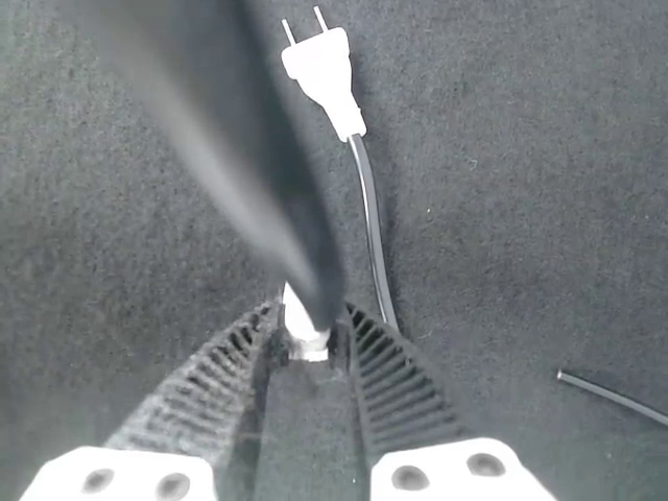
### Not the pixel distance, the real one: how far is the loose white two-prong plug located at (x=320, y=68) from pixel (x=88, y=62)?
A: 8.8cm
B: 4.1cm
A: 8.8cm

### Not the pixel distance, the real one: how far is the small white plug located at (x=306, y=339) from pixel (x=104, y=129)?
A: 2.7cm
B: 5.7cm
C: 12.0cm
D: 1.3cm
C: 12.0cm

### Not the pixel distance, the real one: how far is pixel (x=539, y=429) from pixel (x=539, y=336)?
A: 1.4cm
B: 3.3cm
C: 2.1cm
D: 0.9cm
B: 3.3cm

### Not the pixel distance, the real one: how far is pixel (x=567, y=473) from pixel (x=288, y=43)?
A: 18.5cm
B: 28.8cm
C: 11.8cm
A: 18.5cm

